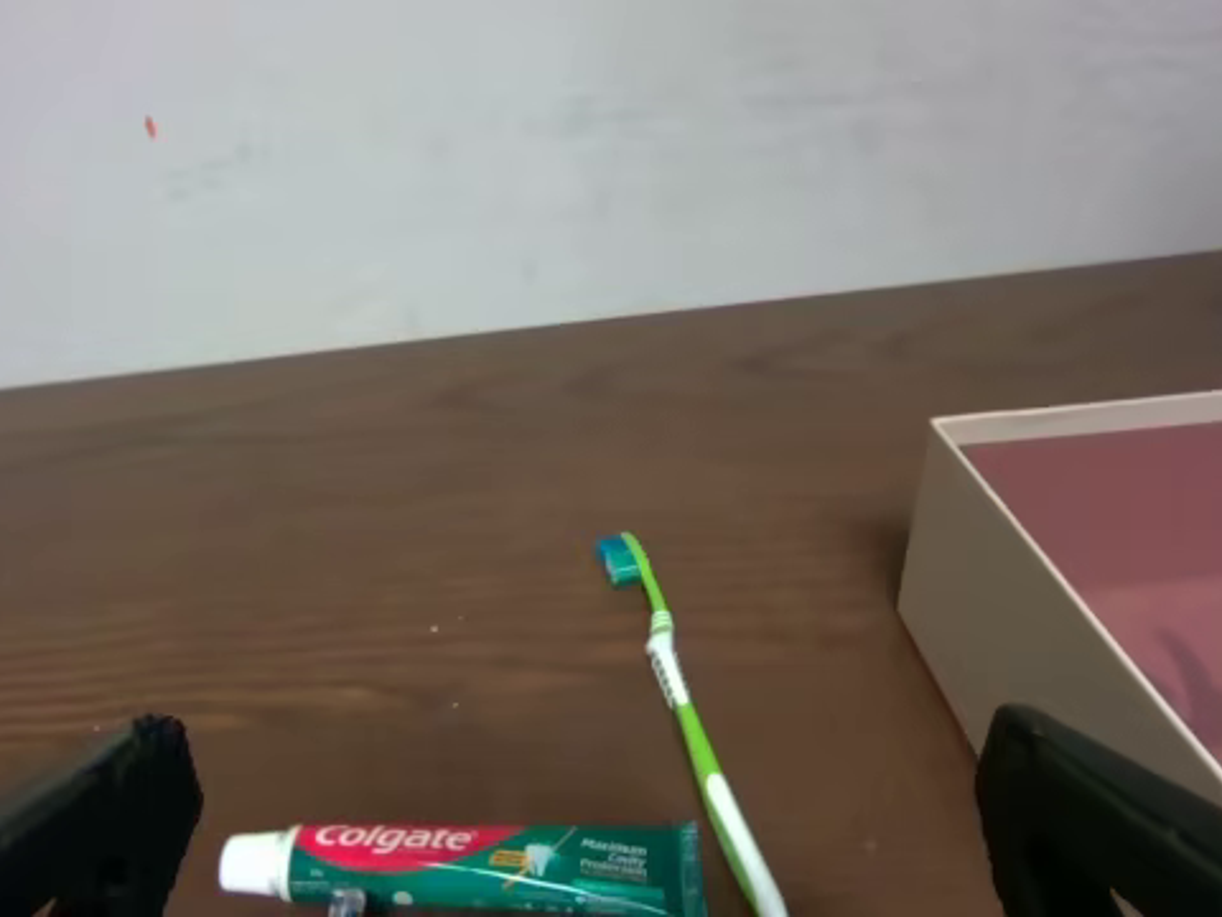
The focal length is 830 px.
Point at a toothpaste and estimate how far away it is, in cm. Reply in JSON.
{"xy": [518, 867], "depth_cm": 24.4}
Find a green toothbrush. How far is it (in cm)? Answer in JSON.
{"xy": [625, 559], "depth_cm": 37.5}
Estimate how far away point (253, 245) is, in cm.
57.4
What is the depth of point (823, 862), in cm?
25.7
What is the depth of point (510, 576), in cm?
38.4
